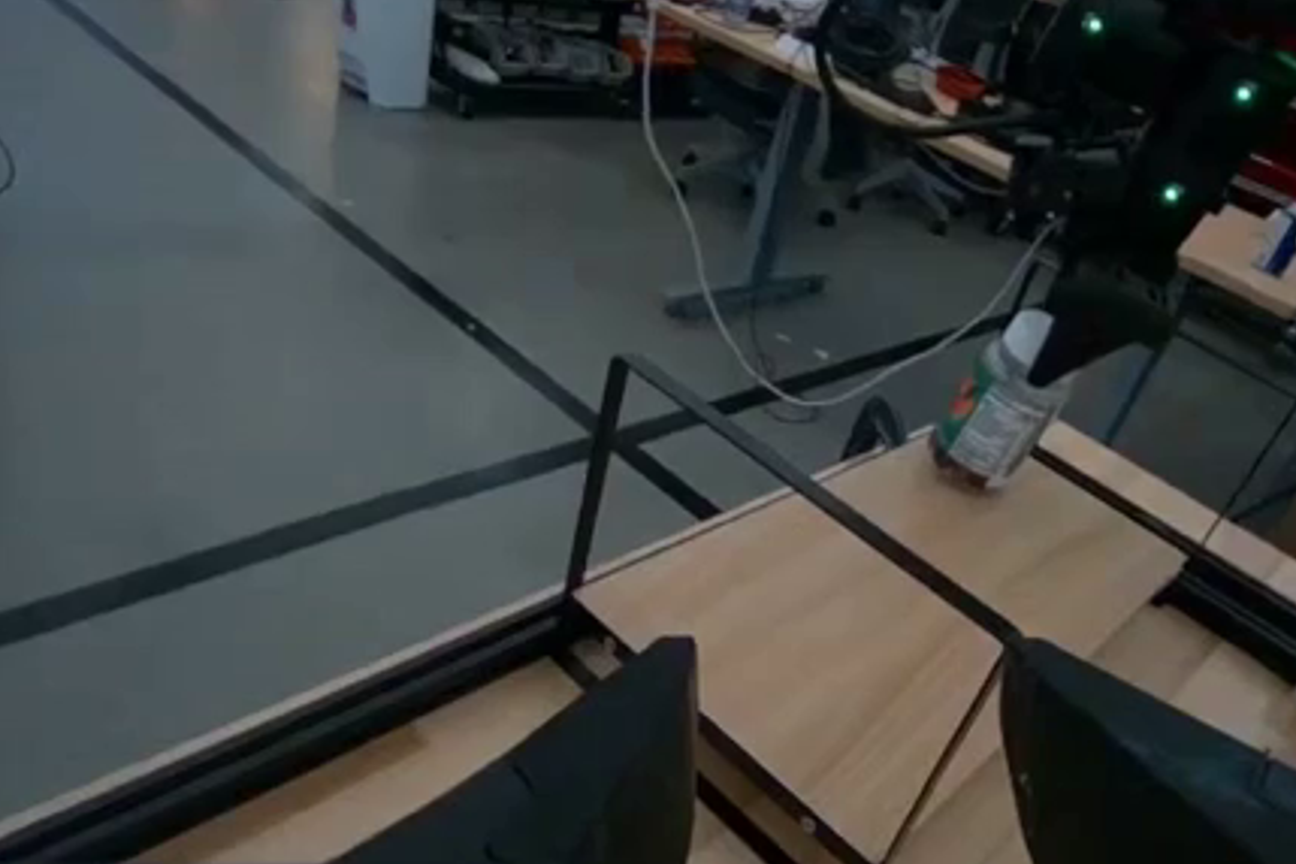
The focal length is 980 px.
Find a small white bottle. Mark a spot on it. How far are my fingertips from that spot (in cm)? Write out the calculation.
Where the fingertips would meet: at (863, 691), depth ~ 11.0 cm
Small white bottle: at (986, 436), depth ~ 64.2 cm
Ahead = object depth - fingertip depth = 64.2 - 11.0 = 53.2 cm
Right of the fingertips ~ 12.9 cm
Down from the fingertips ~ -7.4 cm
Distance = sqrt(ahead**2 + right**2 + down**2) = sqrt(53.2**2 + 12.9**2 + (-7.4)**2) = 55.2 cm
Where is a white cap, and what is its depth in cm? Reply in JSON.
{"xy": [1025, 333], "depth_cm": 62.1}
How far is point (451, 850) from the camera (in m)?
0.06
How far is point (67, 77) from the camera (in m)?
3.34
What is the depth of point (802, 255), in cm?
388.4
